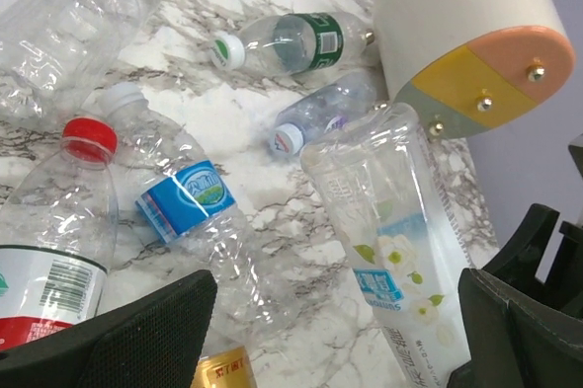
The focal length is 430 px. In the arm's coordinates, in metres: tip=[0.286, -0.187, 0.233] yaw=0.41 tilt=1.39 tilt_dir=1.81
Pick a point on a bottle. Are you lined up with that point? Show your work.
Bottle: pixel (34, 290)
Where the gripper would land if it went straight down: (117, 353)
Offset right in the picture ~ -0.065 m
Offset up in the picture ~ 0.017 m
Picture right, in the arm's axes = (cos(yaw), sin(yaw)) = (cos(0.41), sin(0.41)) = (0.917, 0.399)
Picture up, in the arm's axes = (-sin(yaw), cos(yaw)) = (-0.399, 0.917)
Move = offset right * picture right + offset up * picture up = -0.065 * (0.917, 0.399) + 0.017 * (-0.399, 0.917) = (-0.066, -0.010) m
Target = tip + move = (0.286, -0.187) + (-0.066, -0.010) = (0.220, -0.197) m
Length of the move = sqrt((-0.066)**2 + (-0.010)**2) = 0.067 m
Lined up (within 0.02 m)? 0.067 >= 0.02, so no
